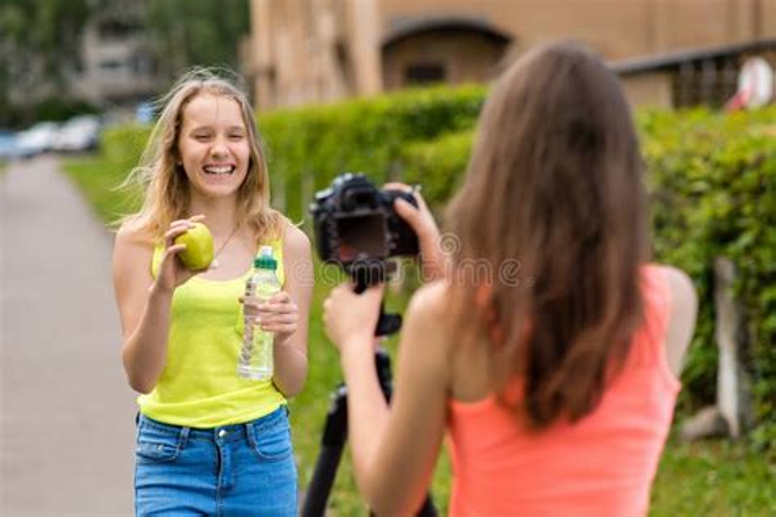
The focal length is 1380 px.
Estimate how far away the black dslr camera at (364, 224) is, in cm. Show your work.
Opposite edges: (311, 205), (416, 204)
Actual span ≈ 17.9 cm
Apparent span = √((416 - 311)² + (205 - 204)²) = 105 px
Distance = focal length · actual span / apparent span = 1380 · 17.9 / 105 = 235.3 cm
